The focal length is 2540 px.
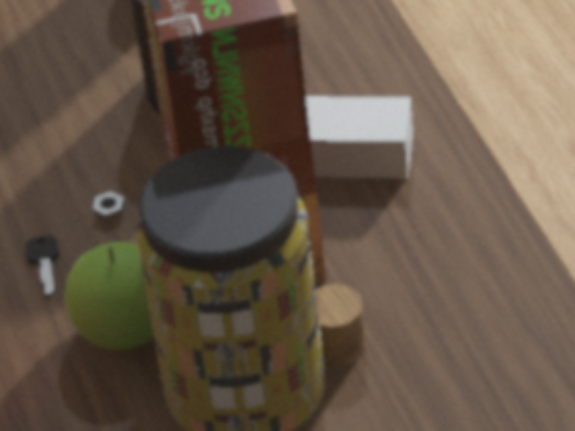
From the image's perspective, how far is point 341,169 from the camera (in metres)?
1.486

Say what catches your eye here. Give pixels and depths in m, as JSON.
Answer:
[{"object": "cylinder", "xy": [339, 325], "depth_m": 1.363}, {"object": "key", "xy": [44, 257], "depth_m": 1.459}]

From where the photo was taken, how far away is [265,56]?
1.305 metres

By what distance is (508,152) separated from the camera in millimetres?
2587

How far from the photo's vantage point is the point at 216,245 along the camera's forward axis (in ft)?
4.107

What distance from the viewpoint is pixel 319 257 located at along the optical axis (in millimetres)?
1415

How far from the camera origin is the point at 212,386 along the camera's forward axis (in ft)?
4.309

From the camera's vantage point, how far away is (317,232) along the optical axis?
140.1 centimetres
